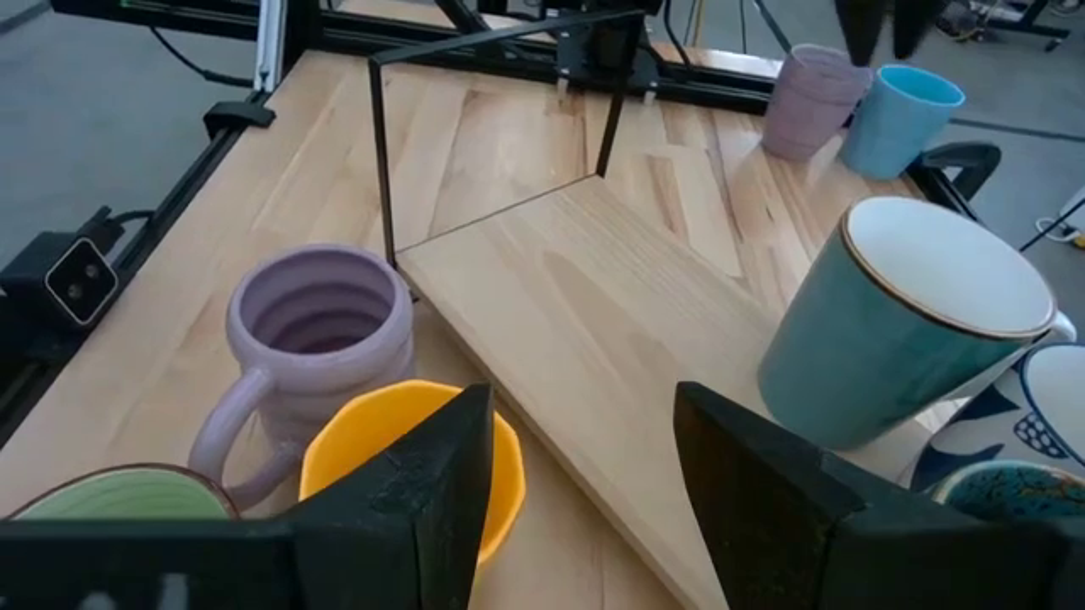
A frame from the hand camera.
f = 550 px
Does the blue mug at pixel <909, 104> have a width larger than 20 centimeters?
no
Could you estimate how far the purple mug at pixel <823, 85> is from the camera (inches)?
22.6 inches
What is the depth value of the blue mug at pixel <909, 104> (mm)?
579 millimeters
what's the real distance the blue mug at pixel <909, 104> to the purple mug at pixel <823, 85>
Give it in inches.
3.8 inches
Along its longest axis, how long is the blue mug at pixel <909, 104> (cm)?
13.0 centimeters
